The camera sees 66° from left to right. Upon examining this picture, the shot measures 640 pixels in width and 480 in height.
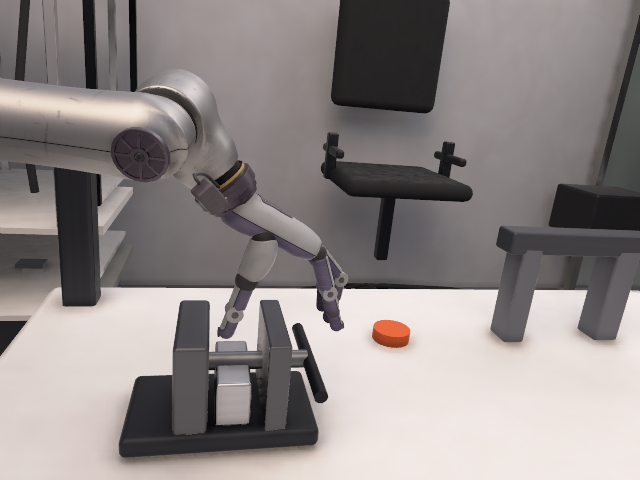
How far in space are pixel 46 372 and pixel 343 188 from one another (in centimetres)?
158.5

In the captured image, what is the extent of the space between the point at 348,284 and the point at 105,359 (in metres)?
2.349

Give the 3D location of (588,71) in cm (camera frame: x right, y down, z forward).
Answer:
(161.6, -101.4, 293.9)

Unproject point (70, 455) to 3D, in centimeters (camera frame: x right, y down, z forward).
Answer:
(-26.7, 23.1, 52.3)

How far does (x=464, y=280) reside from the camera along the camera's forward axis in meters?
3.207

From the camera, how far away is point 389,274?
3.079 metres

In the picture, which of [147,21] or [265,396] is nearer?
[265,396]

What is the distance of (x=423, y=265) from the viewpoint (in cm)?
310.9

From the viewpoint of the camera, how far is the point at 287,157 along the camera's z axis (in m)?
2.724

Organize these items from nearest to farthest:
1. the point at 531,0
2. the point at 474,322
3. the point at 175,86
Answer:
the point at 175,86
the point at 474,322
the point at 531,0

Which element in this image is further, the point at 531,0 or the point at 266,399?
the point at 531,0

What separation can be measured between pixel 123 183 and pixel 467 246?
2.089 m

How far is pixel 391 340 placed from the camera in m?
0.813

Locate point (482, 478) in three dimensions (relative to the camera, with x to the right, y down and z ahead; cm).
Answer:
(18.2, 26.7, 54.7)

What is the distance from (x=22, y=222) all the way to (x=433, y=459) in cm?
140.4

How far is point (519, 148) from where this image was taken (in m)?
2.999

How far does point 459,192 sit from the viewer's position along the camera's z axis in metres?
2.166

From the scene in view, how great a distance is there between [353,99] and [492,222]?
1.292 metres

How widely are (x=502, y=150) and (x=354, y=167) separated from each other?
1.126 m

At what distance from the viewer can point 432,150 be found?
9.472 feet

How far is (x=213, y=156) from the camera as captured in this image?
17.83 inches

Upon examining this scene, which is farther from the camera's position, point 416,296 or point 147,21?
point 147,21

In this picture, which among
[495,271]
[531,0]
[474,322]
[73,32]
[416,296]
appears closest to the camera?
[474,322]
